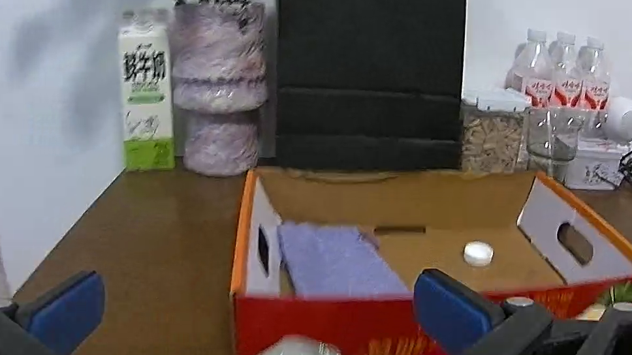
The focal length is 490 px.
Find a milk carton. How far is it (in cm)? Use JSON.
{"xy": [142, 33], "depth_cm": 66.1}
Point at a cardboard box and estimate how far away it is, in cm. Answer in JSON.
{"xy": [559, 257], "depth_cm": 42.0}
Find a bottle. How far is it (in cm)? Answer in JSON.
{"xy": [530, 74], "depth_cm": 67.9}
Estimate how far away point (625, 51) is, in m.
0.684
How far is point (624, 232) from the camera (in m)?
0.487
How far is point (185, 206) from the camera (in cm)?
59.6
